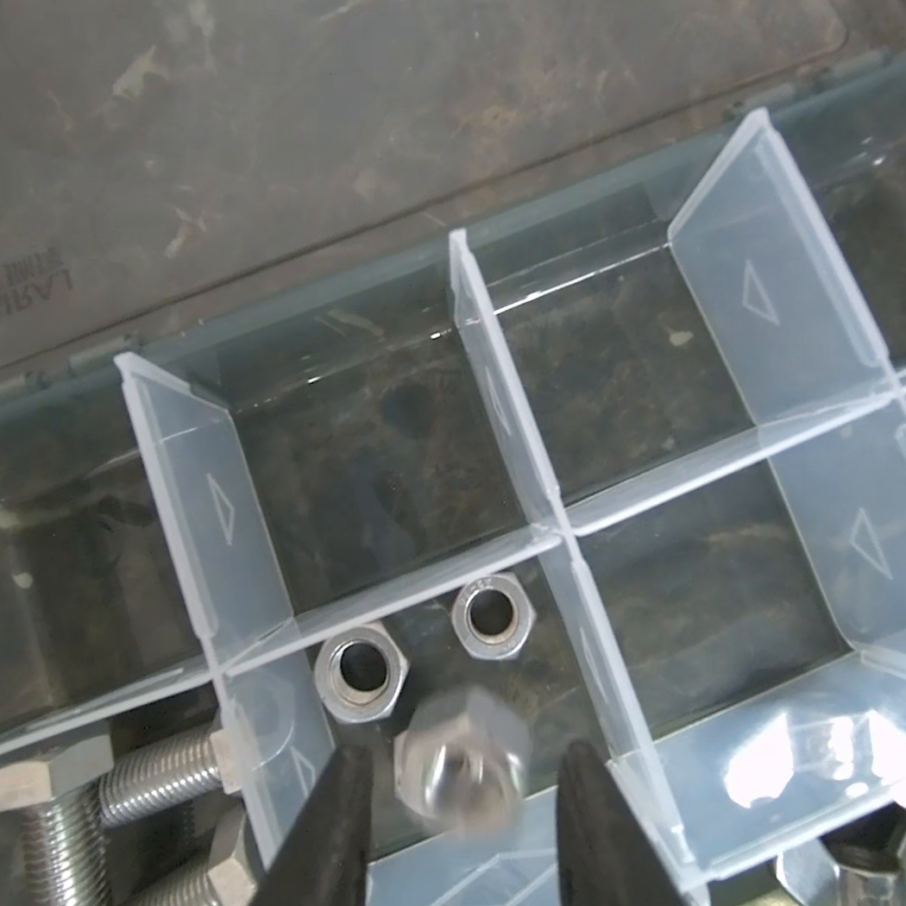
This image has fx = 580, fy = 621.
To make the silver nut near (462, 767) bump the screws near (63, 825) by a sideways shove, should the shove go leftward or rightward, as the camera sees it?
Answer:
leftward
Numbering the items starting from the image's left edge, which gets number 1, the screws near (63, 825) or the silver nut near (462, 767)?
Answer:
the screws
